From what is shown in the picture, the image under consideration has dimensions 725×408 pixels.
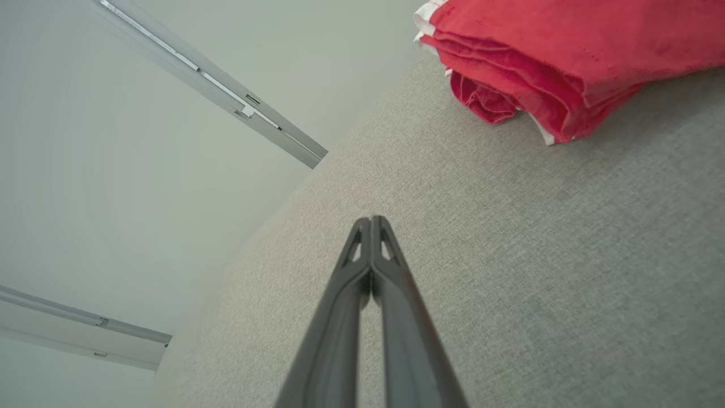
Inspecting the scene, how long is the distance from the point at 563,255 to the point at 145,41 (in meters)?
0.809

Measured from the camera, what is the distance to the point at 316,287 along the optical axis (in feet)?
0.879

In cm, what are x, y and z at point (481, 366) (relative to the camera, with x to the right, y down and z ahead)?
(6.4, 8.7, 14.5)

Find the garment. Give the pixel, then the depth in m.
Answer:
[554,51], 0.125 m

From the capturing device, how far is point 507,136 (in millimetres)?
198

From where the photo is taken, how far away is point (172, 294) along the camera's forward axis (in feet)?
3.317

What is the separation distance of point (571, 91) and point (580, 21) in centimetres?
3.3

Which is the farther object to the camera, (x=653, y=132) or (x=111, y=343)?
(x=111, y=343)

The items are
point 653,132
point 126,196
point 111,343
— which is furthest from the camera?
point 111,343

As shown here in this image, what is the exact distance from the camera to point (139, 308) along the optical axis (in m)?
1.018

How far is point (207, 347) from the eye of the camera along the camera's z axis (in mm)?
399

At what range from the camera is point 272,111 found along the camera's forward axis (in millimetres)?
726

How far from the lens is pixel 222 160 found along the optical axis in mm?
767

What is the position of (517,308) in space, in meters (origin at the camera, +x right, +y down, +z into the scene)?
(0.083, 0.056, 0.145)

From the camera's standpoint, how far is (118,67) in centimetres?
59.8

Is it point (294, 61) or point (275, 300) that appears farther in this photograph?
point (294, 61)

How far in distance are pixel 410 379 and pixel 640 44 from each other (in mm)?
165

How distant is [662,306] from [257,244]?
46.3 centimetres
